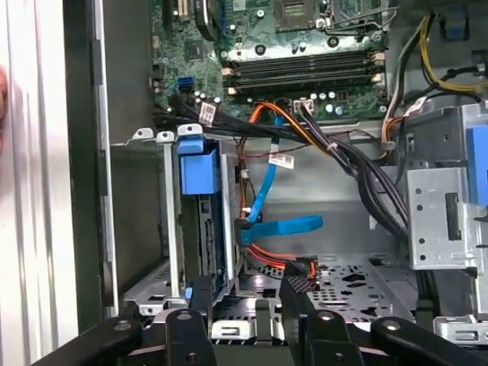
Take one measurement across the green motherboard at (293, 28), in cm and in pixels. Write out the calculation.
Physical size ≈ 24.4 cm
Opposite edges: (152, 28), (380, 28)
Size in pixels = 380 - 152 = 228 px
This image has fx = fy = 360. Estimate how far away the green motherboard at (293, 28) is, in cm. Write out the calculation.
Depth = focal length · physical size / size in pixels = 360 · 24.4 / 228 = 38.5 cm
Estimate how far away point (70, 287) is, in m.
0.43
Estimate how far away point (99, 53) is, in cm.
24.5
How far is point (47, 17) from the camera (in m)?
0.45
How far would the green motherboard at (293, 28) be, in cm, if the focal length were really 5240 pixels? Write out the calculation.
Depth = focal length · physical size / size in pixels = 5240 · 24.4 / 228 = 560.8 cm
